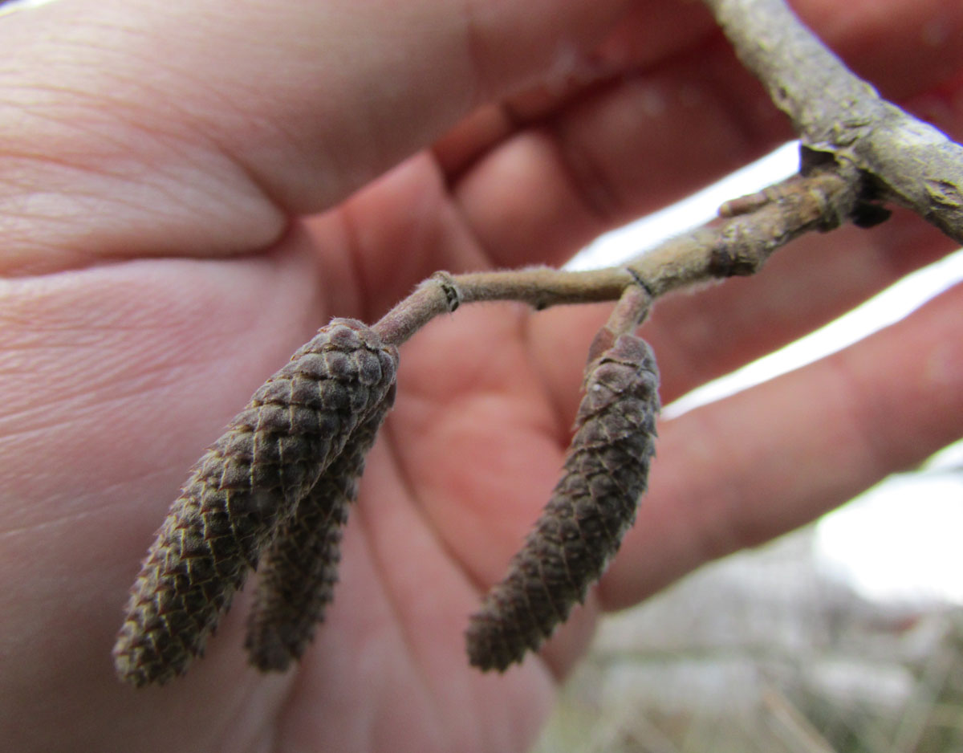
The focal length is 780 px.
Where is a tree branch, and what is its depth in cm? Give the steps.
Location: (653, 266)
Endpoints: (371, 327), (857, 197)
Apparent size = sqrt((857 - 371)**2 + (327 - 197)**2) = 503 px
Physical size ~ 3.2 cm
Depth = focal length * physical size / apparent size = 780 * 3.2 / 503 = 5.0 cm
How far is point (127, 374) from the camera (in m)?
0.06
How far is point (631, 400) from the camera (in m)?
0.04
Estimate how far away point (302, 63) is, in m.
0.06
